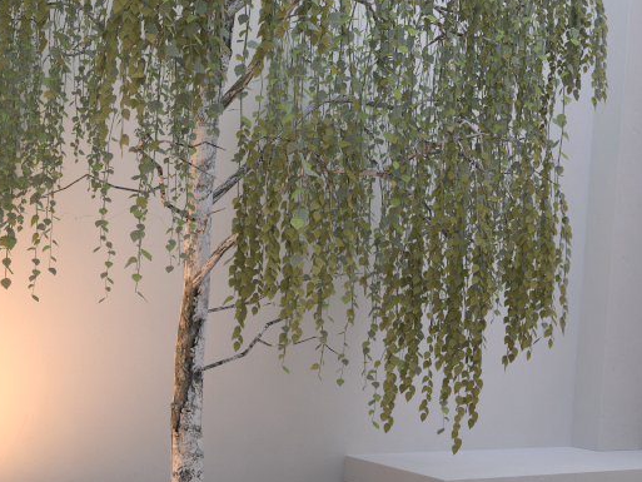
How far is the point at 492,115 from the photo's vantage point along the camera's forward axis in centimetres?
281

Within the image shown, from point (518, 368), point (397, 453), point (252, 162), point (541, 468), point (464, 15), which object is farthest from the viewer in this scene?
point (518, 368)

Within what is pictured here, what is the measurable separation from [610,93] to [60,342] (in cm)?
254

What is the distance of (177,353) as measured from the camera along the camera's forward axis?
10.7ft

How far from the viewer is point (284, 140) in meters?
2.50

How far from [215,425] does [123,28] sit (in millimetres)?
1931

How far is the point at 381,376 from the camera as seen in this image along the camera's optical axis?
417cm

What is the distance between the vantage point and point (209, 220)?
10.7 ft

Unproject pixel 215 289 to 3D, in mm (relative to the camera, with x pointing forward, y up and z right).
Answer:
(3874, -179, -362)

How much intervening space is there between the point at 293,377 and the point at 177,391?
0.84 m

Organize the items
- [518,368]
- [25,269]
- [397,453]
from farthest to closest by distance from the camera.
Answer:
1. [518,368]
2. [397,453]
3. [25,269]

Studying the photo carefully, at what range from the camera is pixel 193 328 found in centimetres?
325

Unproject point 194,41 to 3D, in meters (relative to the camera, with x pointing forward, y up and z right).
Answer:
(2.41, 0.42, -0.27)

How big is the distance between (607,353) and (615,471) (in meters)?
0.76

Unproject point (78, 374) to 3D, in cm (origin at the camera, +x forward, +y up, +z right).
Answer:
(365, -45, -78)

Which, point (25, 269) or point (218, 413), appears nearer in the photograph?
point (25, 269)

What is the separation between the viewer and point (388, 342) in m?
2.60

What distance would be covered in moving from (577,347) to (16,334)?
7.79ft

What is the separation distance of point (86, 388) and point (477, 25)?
178 centimetres

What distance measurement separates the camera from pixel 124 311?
12.2 feet

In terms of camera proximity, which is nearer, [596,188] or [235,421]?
[235,421]

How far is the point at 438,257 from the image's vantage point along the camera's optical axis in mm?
2502

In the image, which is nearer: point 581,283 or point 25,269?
point 25,269
